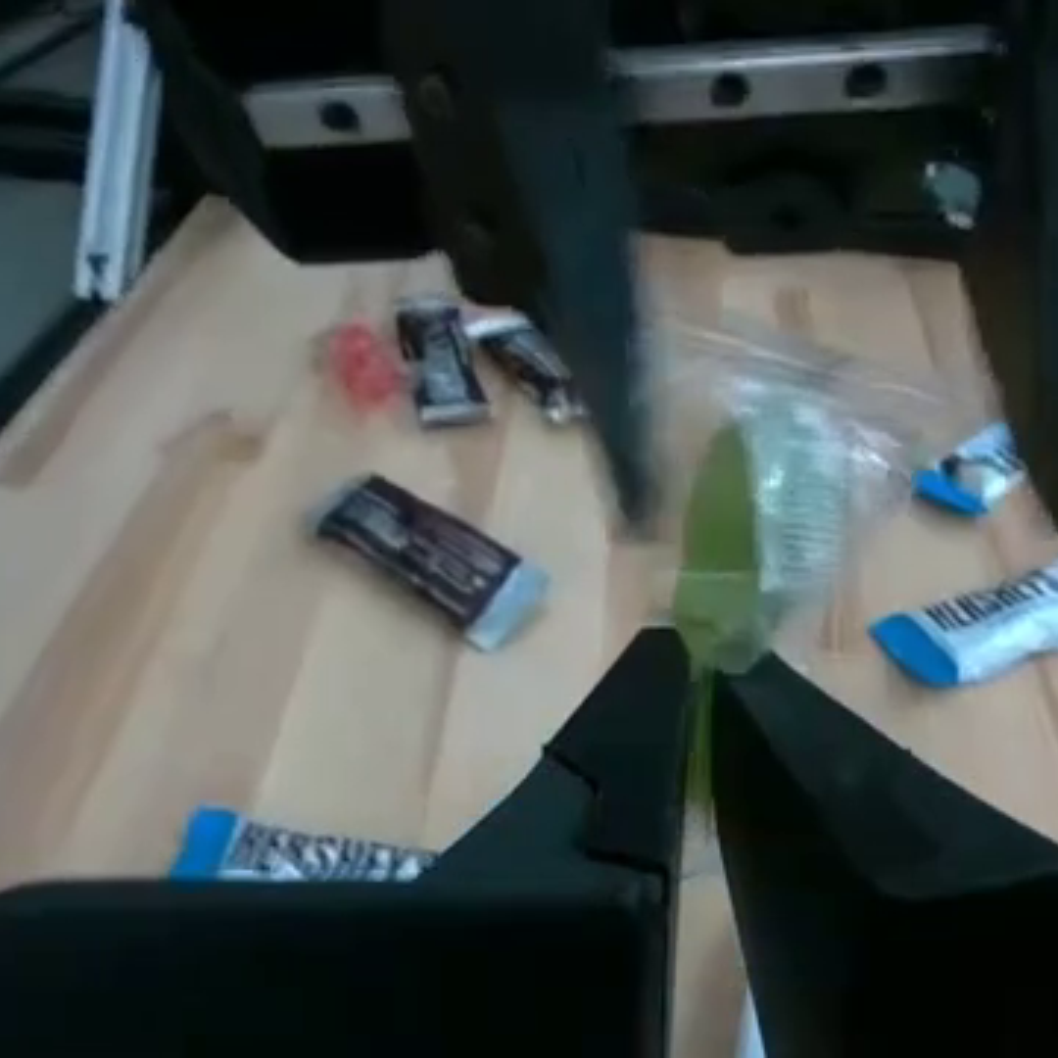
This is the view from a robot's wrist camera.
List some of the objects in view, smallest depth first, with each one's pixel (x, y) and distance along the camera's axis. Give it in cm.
1. blue white chocolate bar: [218, 841]; 23.8 cm
2. dark brown chocolate bar: [480, 586]; 30.4 cm
3. red wrapped candy: [368, 371]; 39.4 cm

